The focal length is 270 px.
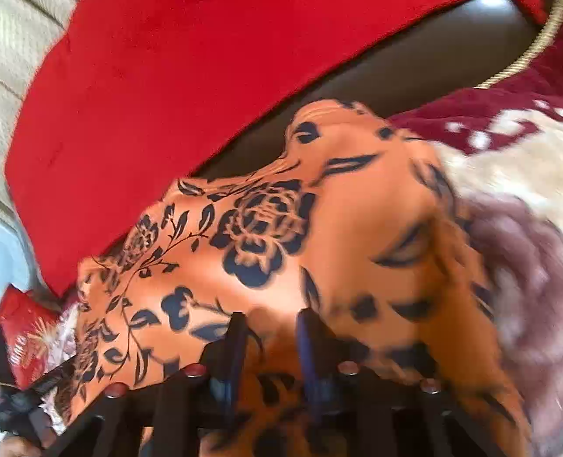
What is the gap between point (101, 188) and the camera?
0.341m

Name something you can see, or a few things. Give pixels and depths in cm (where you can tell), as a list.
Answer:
- red cloth (222, 49): 22.5 cm
- red printed bag (17, 342)
- blanket (550, 246)

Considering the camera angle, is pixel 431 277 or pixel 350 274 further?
pixel 350 274

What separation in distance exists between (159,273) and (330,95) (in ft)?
0.665

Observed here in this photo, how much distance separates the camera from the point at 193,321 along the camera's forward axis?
5.29 inches

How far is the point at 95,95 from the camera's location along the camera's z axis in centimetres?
29.3

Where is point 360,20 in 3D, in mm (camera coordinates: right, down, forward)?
(71, -184, 179)

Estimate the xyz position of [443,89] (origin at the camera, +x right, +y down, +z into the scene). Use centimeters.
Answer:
(14.8, -12.9, 19.3)

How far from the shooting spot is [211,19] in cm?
21.6

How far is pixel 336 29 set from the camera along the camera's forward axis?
7.45 inches

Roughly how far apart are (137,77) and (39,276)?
25.68 inches

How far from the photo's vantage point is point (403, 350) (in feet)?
0.271

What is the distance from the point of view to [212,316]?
0.132 meters

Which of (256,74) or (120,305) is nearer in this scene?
(120,305)

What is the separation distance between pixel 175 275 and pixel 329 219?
0.322 ft

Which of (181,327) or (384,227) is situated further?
(181,327)

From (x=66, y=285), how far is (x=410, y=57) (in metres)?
0.733

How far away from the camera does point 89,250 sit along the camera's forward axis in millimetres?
398
